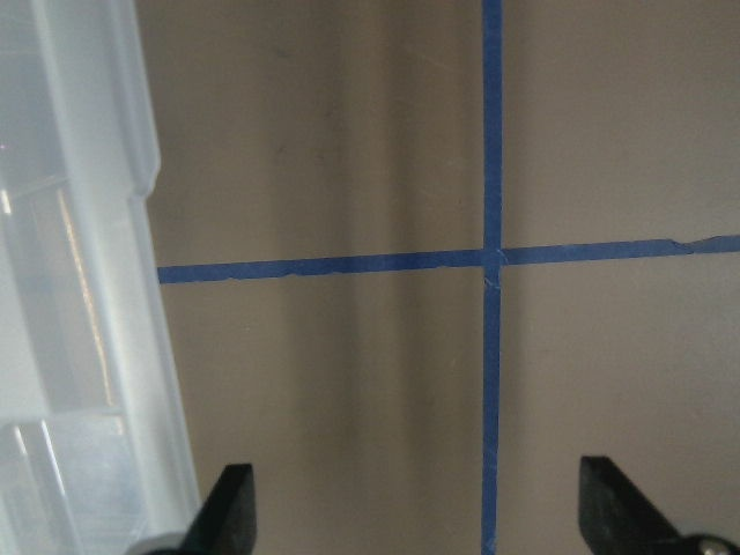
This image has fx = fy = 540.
Need the closer of the surface at 495,345 and the surface at 227,494 to the camera.
=> the surface at 227,494
Along the camera's depth axis, how much farther is the surface at 682,335 than the surface at 666,38?
=> 48 millimetres
200 millimetres: is the surface at 644,306 farther than that from the camera? Reply YES or NO.
=> YES
From the surface at 227,494, how far is the surface at 160,50?
=> 238 millimetres
The surface at 160,50 — depth?
=> 278 millimetres
From the camera, how far is the surface at 564,189?
=> 301 millimetres
